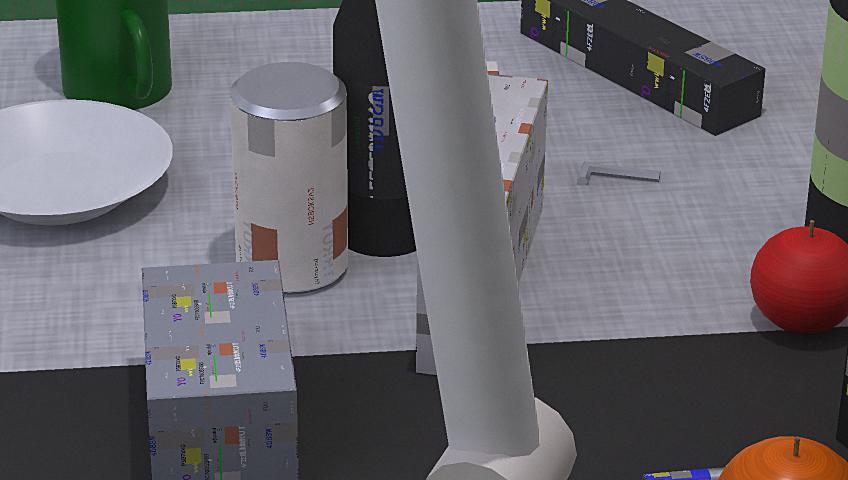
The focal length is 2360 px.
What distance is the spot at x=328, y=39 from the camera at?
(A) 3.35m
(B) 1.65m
B
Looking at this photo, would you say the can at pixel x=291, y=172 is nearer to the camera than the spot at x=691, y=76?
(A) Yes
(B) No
A
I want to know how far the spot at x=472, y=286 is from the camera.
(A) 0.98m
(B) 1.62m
A
